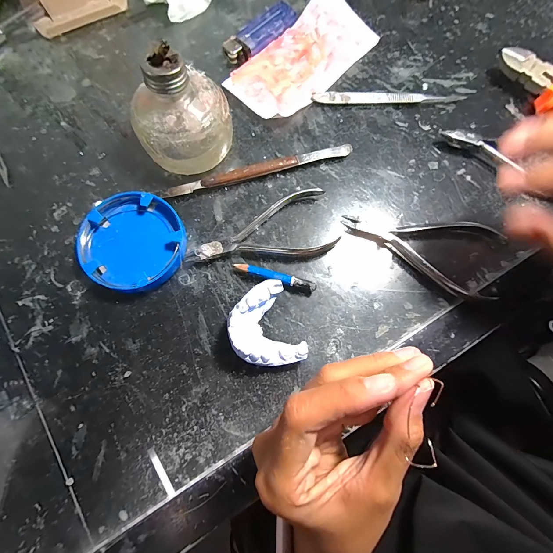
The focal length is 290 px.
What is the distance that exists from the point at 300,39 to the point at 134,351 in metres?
0.322

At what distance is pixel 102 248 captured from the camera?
23.2cm

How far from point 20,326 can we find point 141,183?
0.479 feet

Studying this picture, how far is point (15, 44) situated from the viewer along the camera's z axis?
0.921 feet

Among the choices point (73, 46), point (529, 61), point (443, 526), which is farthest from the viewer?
point (73, 46)

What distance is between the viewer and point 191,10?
286 millimetres

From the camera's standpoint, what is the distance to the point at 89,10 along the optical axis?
0.287 meters

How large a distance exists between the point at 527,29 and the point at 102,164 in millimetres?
428

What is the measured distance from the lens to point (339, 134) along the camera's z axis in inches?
10.27

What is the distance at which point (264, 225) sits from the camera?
240mm

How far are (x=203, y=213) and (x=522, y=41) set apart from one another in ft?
1.145

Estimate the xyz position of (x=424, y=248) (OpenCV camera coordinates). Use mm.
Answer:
(120, -23, 234)

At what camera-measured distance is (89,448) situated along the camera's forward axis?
0.665 feet

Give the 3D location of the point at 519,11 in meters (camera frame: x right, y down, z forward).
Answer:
(0.245, -0.268, 0.291)

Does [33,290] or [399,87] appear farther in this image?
[399,87]

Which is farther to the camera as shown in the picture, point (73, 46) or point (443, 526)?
point (73, 46)

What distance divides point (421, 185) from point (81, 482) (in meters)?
0.344

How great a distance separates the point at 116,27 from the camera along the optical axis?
0.944ft

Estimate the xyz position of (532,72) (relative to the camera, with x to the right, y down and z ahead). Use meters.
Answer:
(0.223, -0.178, 0.251)

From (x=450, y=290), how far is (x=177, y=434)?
227mm

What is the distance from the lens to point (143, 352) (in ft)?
0.718

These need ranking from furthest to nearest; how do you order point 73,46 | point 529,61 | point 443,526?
point 73,46, point 529,61, point 443,526

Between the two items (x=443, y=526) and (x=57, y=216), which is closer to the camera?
(x=443, y=526)
